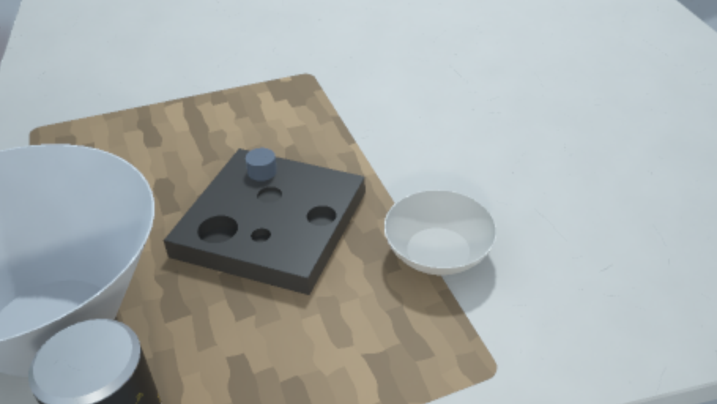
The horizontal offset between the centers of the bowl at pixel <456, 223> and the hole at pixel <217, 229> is 21.2cm.
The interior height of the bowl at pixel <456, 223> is 3.2cm.
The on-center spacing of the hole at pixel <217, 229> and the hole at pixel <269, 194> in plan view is 6.6cm.
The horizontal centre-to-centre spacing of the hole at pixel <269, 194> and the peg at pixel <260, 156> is 3.9cm.
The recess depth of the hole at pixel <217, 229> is 1.6cm.
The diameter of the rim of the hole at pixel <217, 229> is 3.8cm.
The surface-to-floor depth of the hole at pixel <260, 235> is 1.0cm.
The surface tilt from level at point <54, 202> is 63 degrees.
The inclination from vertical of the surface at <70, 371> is 90 degrees.
